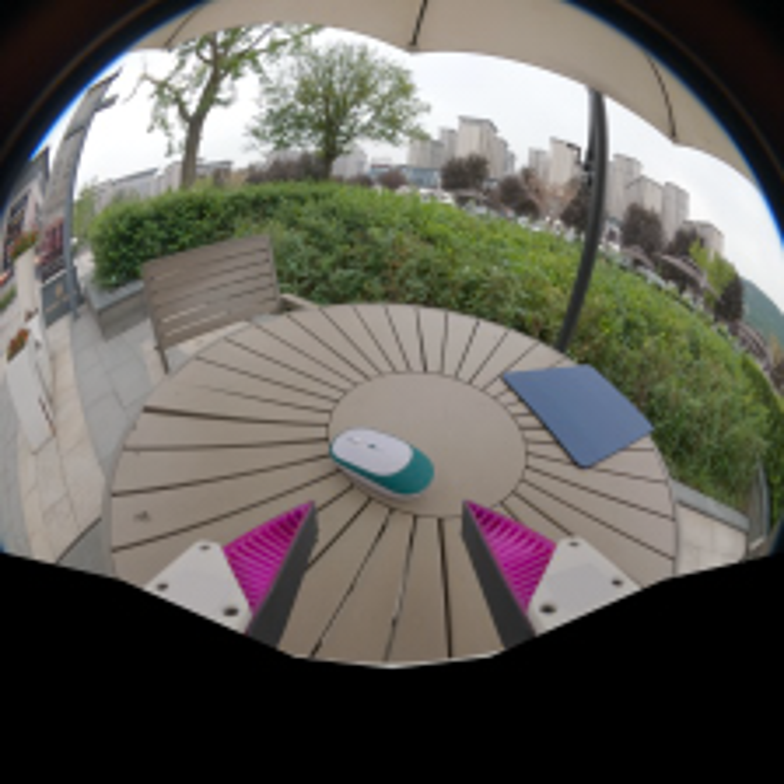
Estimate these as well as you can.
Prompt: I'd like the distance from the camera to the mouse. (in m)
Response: 0.275 m.

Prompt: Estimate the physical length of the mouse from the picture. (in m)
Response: 0.098 m.

